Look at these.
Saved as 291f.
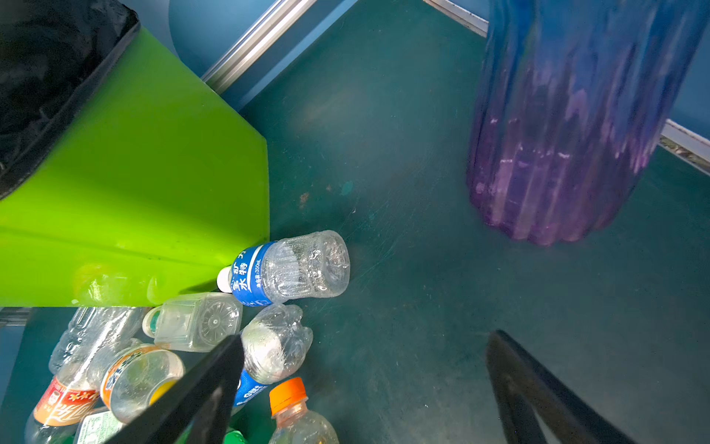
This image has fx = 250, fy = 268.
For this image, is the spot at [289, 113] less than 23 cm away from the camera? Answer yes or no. no
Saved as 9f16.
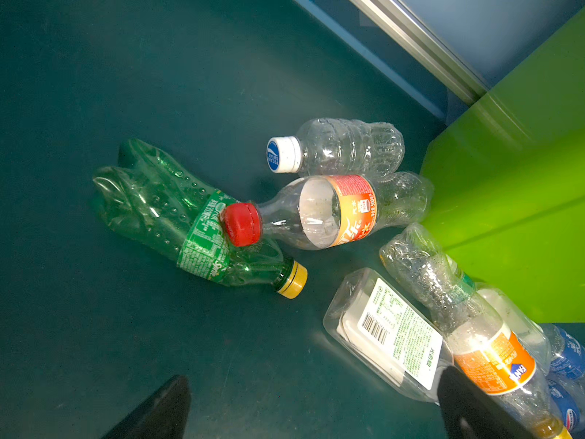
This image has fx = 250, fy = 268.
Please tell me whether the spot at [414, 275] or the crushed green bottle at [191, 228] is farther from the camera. the spot at [414, 275]
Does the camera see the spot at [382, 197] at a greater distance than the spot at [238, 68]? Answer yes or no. no
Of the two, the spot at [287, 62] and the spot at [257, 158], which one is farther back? the spot at [287, 62]
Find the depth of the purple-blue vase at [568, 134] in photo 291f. about 10.7 cm
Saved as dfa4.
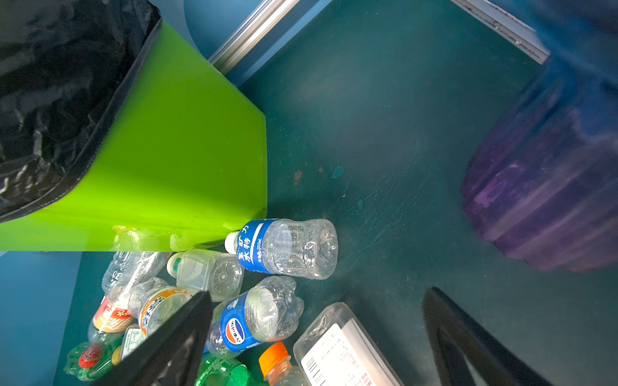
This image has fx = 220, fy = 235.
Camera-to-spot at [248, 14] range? about 40.9 cm
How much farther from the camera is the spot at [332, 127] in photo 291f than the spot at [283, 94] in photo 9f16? 7.4 cm
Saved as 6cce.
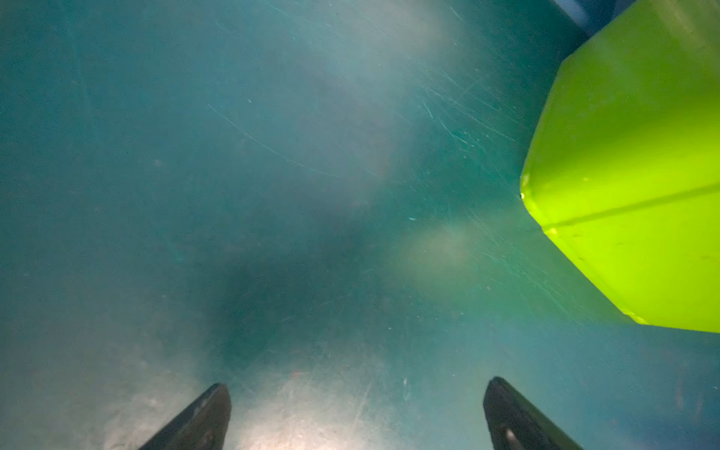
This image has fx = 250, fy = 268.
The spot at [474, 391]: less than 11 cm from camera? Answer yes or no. no
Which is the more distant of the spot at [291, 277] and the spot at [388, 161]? the spot at [388, 161]
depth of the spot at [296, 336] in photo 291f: about 24.2 cm
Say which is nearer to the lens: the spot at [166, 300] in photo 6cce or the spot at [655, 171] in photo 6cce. the spot at [166, 300] in photo 6cce
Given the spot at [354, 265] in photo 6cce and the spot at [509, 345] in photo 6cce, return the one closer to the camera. the spot at [354, 265] in photo 6cce
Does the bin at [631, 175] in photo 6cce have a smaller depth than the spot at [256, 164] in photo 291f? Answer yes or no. yes
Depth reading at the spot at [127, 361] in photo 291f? about 26.8 cm
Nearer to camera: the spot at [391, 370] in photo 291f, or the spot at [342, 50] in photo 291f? the spot at [391, 370] in photo 291f
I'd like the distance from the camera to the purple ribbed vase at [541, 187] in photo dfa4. about 9.7 cm
